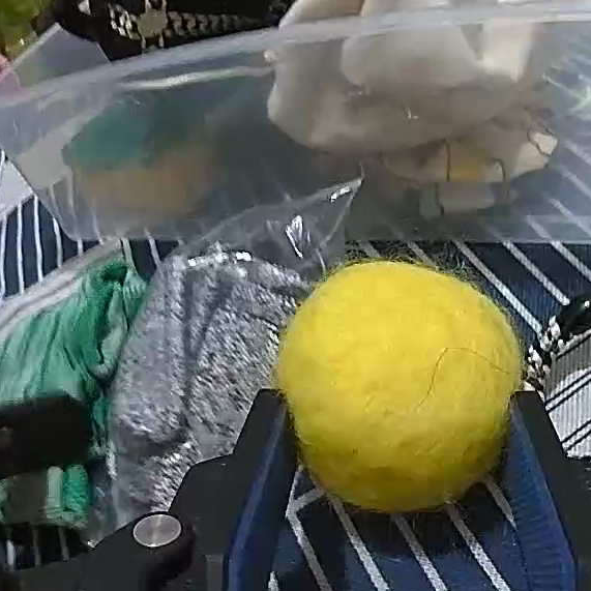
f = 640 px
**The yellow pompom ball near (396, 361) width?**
Roughly 4.4cm.

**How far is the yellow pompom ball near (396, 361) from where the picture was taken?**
It's roughly 10.7cm from the lens.

